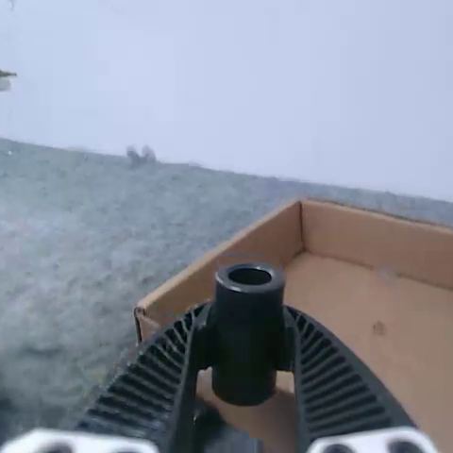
1. Hey, how wide's the black sleeve located at (246, 344)? Round it.
Approximately 2 cm
2. What is the length of the black sleeve located at (246, 344) at its widest or tallest, whichever is longer? Round it.
Approximately 4 cm
3. please estimate depth for the cardboard box located at (406, 247)
Round it.
Approximately 27 cm
4. So how far away from us is the black sleeve located at (246, 344) in this picture? Round it.
Approximately 11 cm
5. Please compute the straight-line distance between the cardboard box located at (406, 247) and the black sleeve located at (246, 344). Round it.
Approximately 19 cm
